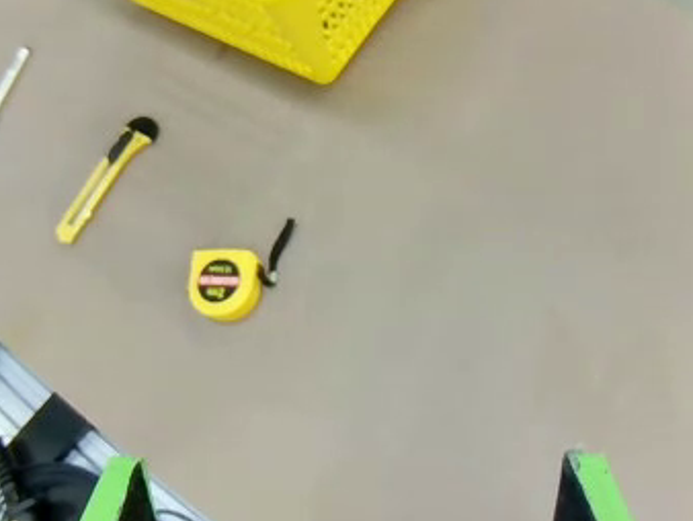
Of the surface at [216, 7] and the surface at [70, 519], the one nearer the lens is the surface at [216, 7].
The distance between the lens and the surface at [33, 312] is 66.5 cm.
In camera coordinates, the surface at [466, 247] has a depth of 59.2 cm.
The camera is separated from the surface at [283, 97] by 68.0 cm.
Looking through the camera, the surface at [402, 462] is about 54.6 cm away.
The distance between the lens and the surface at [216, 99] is 69.8 cm.
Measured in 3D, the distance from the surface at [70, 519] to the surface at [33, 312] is 23.2 cm.
